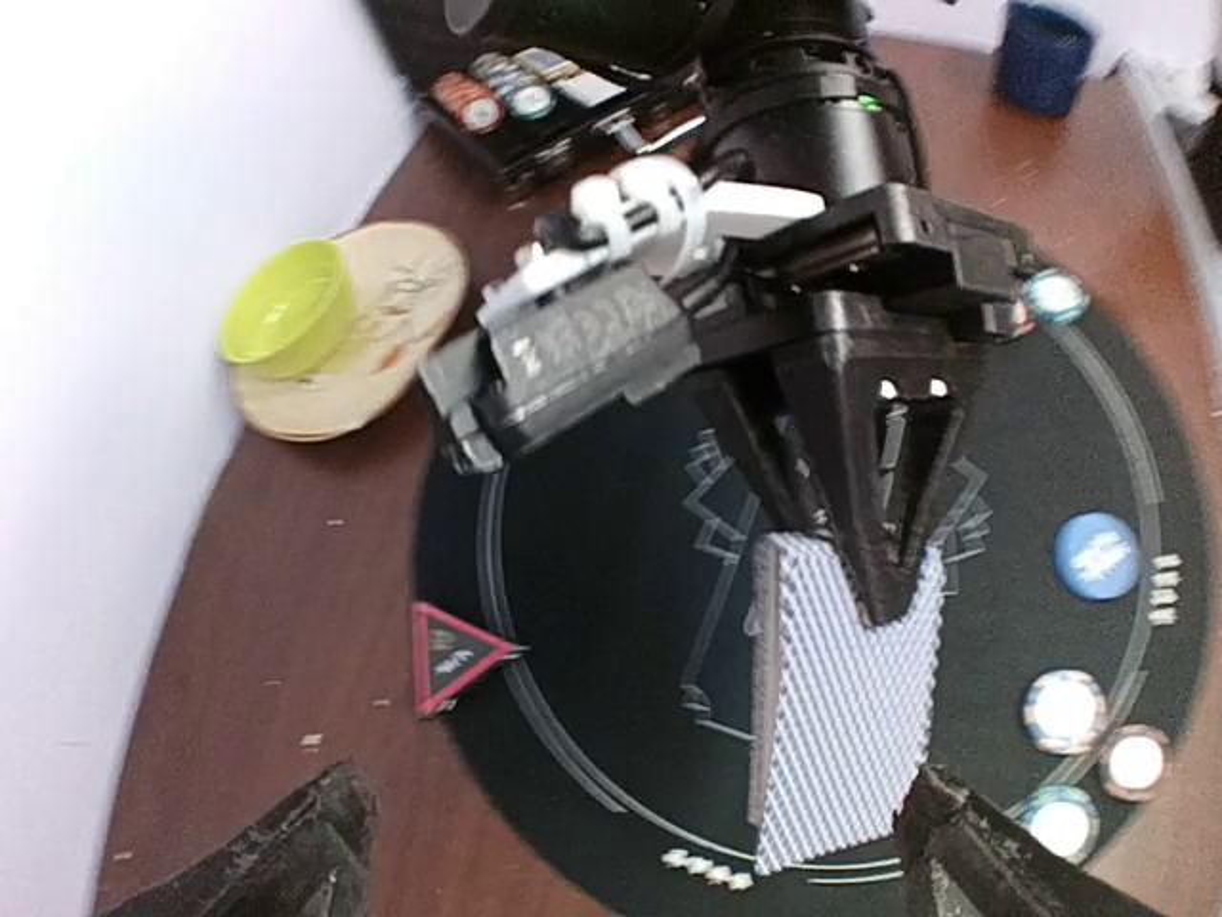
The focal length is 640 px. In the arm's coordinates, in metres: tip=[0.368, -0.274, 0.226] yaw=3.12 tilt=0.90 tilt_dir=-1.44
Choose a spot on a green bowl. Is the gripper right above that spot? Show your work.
Green bowl: at (312, 323)
Spot straight below the gripper: (720, 786)
Offset right in the image ≈ -0.243 m
Offset up in the image ≈ 0.263 m
Image right, in the arm's axes = (cos(yaw), sin(yaw)) = (cos(3.12), sin(3.12)) = (-1.000, 0.022)
Image up, in the arm's axes = (-sin(yaw), cos(yaw)) = (-0.022, -1.000)
Move = offset right * image right + offset up * image up = -0.243 * (-1.000, 0.022) + 0.263 * (-0.022, -1.000) = (0.237, -0.268) m
Target = tip + move = (0.368, -0.274) + (0.237, -0.268) = (0.605, -0.542) m
Length of the move = sqrt(0.237^2 + (-0.268)^2) = 0.358 m
Lined up (within 0.02 m)? 0.358 >= 0.02, so no
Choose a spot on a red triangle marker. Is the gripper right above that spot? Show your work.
Red triangle marker: at (451, 650)
Spot straight below the gripper: (720, 786)
Offset right in the image ≈ -0.136 m
Offset up in the image ≈ 0.067 m
Image right, in the arm's axes = (cos(yaw), sin(yaw)) = (cos(3.12), sin(3.12)) = (-1.000, 0.022)
Image up, in the arm's axes = (-sin(yaw), cos(yaw)) = (-0.022, -1.000)
Move = offset right * image right + offset up * image up = -0.136 * (-1.000, 0.022) + 0.067 * (-0.022, -1.000) = (0.135, -0.070) m
Target = tip + move = (0.368, -0.274) + (0.135, -0.070) = (0.503, -0.344) m
Length of the move = sqrt(0.135^2 + (-0.070)^2) = 0.152 m
Lined up (within 0.02 m)? 0.152 >= 0.02, so no
